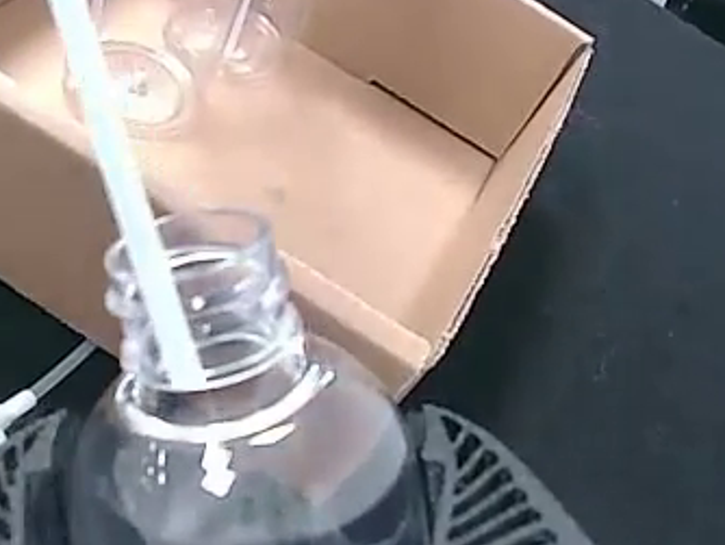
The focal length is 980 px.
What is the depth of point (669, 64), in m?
0.39
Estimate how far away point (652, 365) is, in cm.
28.1
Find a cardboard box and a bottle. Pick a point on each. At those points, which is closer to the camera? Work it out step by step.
Cardboard box: pixel (391, 148), depth ≈ 30.4 cm
Bottle: pixel (250, 511), depth ≈ 10.7 cm
Compare the depths: 10.7 < 30.4
Answer: bottle
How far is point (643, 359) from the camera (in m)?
0.28
